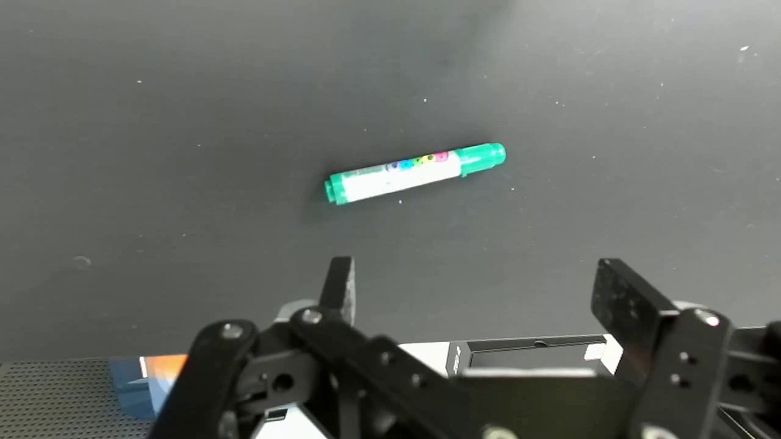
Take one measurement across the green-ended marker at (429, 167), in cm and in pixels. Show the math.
True size ≈ 12.3 cm
Endpoints: (325, 192), (504, 151)
Size in pixels = √((504 − 325)² + (192 − 151)²) = 184 px
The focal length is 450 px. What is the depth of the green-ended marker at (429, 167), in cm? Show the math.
Distance = focal length × true size ÷ size in pixels = 450 × 12.3 ÷ 184 = 30.1 cm
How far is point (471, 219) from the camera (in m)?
0.328
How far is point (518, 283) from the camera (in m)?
0.367
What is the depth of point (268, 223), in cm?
29.3
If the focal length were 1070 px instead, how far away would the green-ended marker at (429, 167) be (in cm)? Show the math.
Distance = focal length × true size ÷ size in pixels = 1070 × 12.3 ÷ 184 = 71.5 cm
